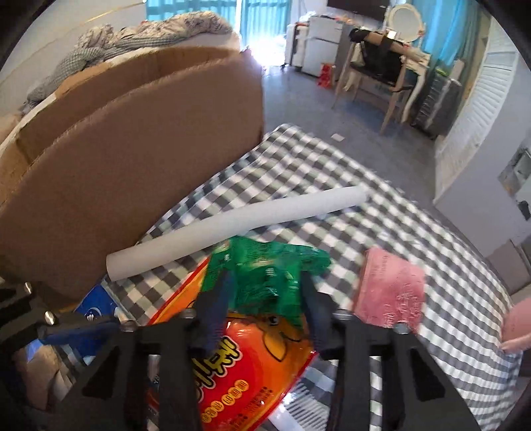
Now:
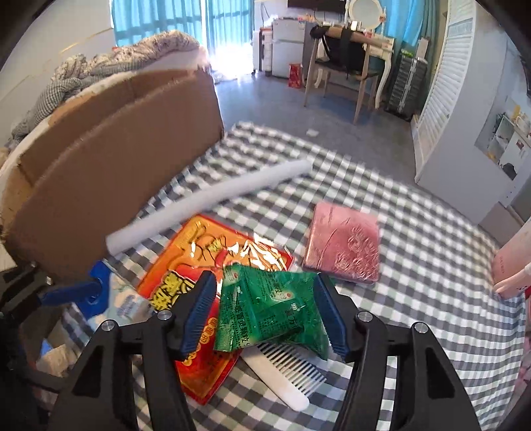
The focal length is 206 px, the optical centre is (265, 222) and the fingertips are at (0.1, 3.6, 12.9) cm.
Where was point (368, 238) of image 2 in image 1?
[415, 296]
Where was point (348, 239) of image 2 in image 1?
[397, 297]
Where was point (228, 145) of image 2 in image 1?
[269, 153]
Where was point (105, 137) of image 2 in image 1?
[116, 121]
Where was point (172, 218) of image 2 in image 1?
[194, 244]
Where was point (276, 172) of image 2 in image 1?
[327, 199]
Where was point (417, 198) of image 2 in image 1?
[458, 247]
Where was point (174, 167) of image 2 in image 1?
[201, 173]
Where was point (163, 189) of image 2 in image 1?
[184, 201]
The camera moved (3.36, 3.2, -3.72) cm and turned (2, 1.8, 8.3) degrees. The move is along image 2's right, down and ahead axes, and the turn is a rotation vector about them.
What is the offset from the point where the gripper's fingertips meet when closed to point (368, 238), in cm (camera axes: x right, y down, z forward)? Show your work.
Match in image 1: (415, 296)
Lens distortion: too large to triangulate
Depth: about 16.4 cm
Right of the camera: about 9.1 cm
Down from the camera: about 1.4 cm
Offset = (right, down, depth) - fingertips = (9.1, 1.4, 16.4) - (0.1, 3.6, 12.9) = (9.0, -2.2, 3.5) cm
Between the fingers? no
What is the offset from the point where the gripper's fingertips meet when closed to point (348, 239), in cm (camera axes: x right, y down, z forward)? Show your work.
Match in image 1: (397, 297)
Lens distortion: too large to triangulate
Depth: about 16.3 cm
Right of the camera: about 7.0 cm
Down from the camera: about 1.5 cm
Offset = (right, down, depth) - fingertips = (7.0, 1.5, 16.3) - (0.1, 3.6, 12.9) = (6.9, -2.1, 3.4) cm
Between the fingers? no
